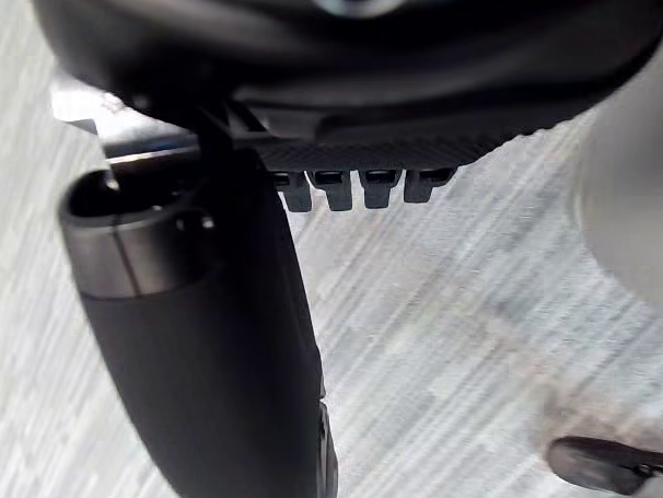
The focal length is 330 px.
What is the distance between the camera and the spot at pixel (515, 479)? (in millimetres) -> It's about 515 millimetres away.
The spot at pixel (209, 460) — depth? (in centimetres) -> I'd estimate 5.1 centimetres.
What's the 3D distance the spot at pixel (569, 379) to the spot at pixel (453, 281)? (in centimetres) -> Approximately 22.0 centimetres.
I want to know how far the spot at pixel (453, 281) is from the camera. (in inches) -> Close to 22.4 inches.
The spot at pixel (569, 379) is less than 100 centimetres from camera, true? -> yep
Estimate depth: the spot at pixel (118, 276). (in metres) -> Somewhere near 0.043 metres.
